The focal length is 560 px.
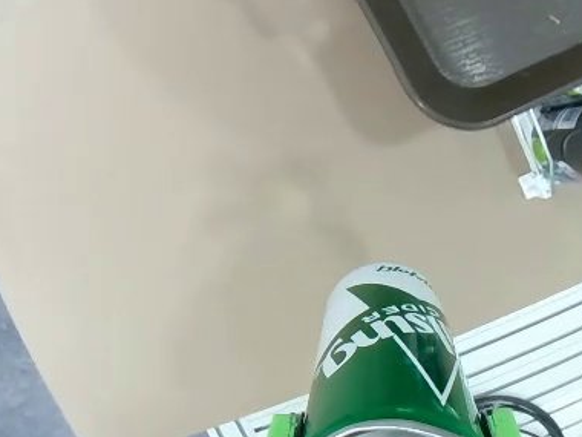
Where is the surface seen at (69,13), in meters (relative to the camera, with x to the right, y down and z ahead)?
(-0.205, -0.194, 0.468)

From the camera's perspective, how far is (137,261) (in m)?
0.490

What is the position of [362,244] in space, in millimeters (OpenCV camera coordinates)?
(59, 21, 459)

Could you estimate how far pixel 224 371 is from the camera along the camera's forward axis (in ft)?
1.623

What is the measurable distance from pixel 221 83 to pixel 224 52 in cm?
2.6

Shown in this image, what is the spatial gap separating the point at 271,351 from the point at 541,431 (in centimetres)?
37.3

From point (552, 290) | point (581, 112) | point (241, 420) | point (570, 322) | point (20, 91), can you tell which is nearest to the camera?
point (581, 112)

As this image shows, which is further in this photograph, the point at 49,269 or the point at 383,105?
the point at 49,269

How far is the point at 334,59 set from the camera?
0.441 meters

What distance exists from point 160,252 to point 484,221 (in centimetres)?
28.2

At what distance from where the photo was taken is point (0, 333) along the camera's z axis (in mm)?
1558

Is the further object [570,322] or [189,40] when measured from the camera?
[570,322]

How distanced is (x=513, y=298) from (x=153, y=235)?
0.319 m

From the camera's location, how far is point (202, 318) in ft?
1.605

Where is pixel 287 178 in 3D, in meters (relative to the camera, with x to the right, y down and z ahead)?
(-0.003, -0.033, 0.460)

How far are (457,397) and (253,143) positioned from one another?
0.360 meters

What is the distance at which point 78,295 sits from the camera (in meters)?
0.504

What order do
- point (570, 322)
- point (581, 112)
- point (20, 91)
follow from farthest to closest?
point (570, 322) > point (20, 91) > point (581, 112)

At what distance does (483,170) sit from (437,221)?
57 millimetres

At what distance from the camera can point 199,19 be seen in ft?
1.482

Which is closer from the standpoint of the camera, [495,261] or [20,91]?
[495,261]

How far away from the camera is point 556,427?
0.597 metres

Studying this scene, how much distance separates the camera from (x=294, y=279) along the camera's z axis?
18.56 inches
